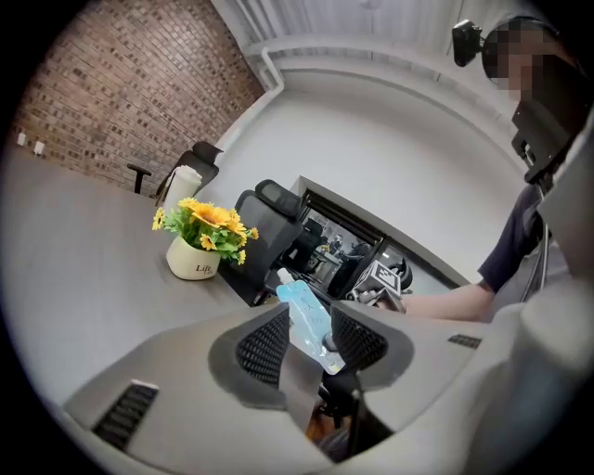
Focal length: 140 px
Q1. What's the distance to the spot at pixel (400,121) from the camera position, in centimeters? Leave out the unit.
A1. 107.2

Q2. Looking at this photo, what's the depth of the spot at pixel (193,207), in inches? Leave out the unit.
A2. 8.9

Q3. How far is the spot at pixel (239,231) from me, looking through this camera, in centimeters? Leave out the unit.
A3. 30.8

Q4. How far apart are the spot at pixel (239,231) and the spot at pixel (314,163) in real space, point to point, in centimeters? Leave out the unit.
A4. 109.2

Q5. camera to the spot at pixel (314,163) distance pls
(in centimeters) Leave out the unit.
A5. 118.8

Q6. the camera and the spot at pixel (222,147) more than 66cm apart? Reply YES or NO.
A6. YES

